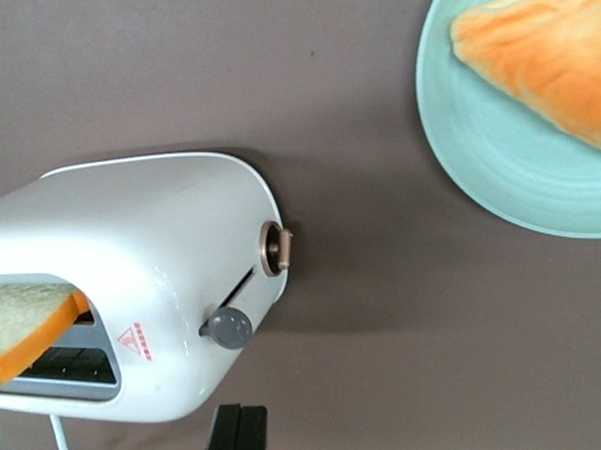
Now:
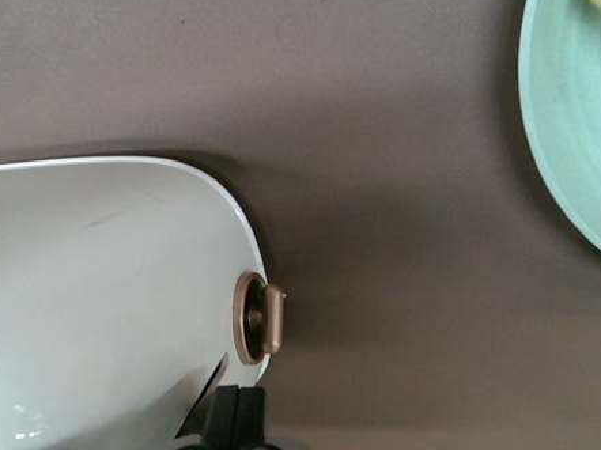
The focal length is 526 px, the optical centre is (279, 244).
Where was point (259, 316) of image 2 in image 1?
[276, 247]
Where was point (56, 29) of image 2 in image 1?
[151, 75]
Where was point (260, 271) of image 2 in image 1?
[277, 220]
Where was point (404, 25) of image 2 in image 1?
[359, 70]
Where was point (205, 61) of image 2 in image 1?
[242, 93]
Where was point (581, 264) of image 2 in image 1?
[478, 214]
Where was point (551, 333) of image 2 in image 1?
[465, 260]
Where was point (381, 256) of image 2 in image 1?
[355, 212]
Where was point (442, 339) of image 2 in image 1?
[397, 266]
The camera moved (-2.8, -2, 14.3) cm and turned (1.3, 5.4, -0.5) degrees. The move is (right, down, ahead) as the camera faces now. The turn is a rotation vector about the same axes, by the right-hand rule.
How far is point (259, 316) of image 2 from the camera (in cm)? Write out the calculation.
In image 1: (276, 247)
Lens distortion: small
Corrected for the turn = (276, 247) rotated by (-1.3, -5.4, 0.5) degrees = (226, 259)
Disparity in y = 259 − 316 = -57 px
Pixels from centre = 259 − 244 = 15 px
Depth = (focal length × move down − pixels from centre × move ahead) / disparity = (526 × (-2) − 15 × 14.3) / (-57) = (-1052 − 214.5) / (-57) = -1266.5 / (-57) = 22.2 cm
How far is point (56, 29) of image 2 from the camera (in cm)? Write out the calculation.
In image 1: (151, 75)
Lens distortion: small
Corrected for the turn = (151, 75) rotated by (-1.3, -5.4, 0.5) degrees = (100, 82)
Disparity in y = 82 − 29 = 53 px
Pixels from centre = 82 − 244 = -162 px
Depth = (focal length × move down − pixels from centre × move ahead) / disparity = (526 × (-2) − (-162) × 14.3) / 53 = (-1052 − (-2316.6)) / 53 = 1264.6 / 53 = 23.9 cm
